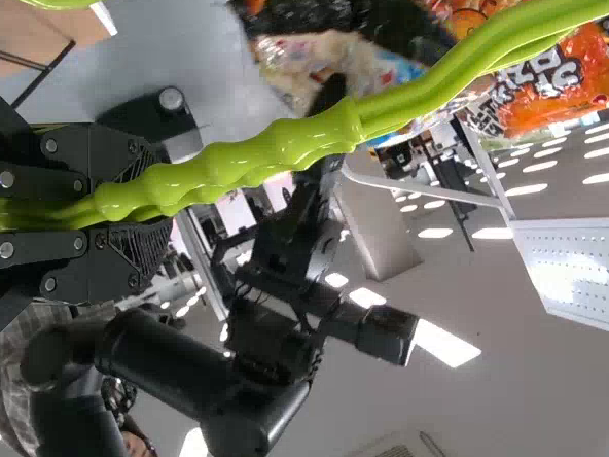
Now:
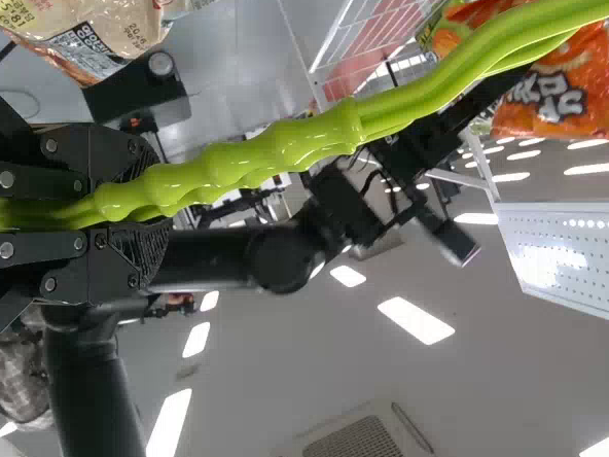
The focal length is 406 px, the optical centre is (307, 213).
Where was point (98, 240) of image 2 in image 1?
on the gripper
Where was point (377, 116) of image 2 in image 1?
moved
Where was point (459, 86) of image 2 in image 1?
moved
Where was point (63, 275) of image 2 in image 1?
on the gripper
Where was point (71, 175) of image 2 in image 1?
on the gripper
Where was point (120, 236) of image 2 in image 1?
on the gripper
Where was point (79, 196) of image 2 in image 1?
on the gripper
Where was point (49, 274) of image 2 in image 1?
on the gripper
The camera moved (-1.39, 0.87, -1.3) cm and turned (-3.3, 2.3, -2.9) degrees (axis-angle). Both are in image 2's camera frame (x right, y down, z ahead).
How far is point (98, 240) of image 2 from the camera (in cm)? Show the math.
Match in image 1: it moves with the camera, so can't triangulate
Depth by eye ~ 14.3 cm
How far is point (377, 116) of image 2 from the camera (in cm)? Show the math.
Match in image 1: it moved, so can't triangulate
Depth by eye ~ 12.4 cm
